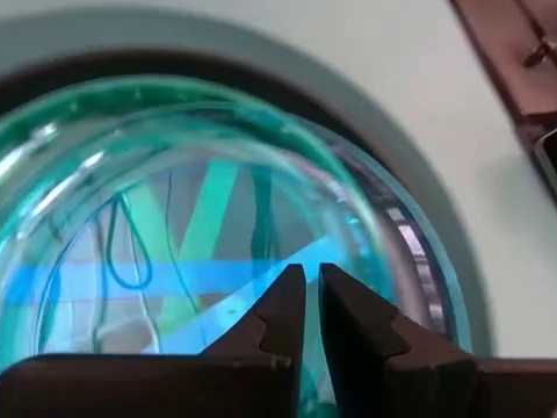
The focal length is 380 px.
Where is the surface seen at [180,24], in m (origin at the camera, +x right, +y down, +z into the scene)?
(-0.043, -0.080, 0.163)

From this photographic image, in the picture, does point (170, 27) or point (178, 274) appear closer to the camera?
point (178, 274)

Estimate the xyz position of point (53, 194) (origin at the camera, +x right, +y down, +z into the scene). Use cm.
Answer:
(-7.5, -0.5, 12.4)

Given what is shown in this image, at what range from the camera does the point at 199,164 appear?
0.140m

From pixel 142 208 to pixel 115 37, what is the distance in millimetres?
71

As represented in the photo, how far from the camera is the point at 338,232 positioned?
0.461 ft

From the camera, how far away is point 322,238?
0.140 meters

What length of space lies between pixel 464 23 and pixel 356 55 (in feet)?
0.381

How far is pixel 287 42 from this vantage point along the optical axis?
9.44 inches

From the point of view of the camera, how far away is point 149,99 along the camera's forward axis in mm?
134

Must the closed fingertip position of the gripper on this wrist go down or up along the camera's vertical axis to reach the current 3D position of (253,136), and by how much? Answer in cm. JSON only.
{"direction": "up", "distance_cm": 4.8}

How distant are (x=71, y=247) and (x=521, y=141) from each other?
27.8 cm

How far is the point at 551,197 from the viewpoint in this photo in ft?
0.798

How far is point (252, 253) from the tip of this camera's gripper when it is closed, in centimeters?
3.2

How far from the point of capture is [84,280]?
121 mm

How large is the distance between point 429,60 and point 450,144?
7.1 centimetres

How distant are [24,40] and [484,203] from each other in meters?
0.246

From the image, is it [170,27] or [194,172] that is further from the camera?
[170,27]

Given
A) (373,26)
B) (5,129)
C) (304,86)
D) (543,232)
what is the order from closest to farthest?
(5,129) → (304,86) → (543,232) → (373,26)

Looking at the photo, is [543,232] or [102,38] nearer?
[102,38]

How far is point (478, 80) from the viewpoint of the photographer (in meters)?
0.274

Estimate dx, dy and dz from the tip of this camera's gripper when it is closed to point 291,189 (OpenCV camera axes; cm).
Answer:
(-0.4, -2.8, 3.3)

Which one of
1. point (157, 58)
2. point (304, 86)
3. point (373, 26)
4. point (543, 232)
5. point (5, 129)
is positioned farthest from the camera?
point (373, 26)

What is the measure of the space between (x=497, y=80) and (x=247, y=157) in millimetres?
234

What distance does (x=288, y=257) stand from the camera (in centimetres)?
13.7

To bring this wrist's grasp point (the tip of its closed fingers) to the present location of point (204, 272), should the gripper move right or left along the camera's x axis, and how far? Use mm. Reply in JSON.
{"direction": "left", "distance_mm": 35}

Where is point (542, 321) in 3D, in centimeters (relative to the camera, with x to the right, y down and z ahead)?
(14.3, 6.1, 20.3)
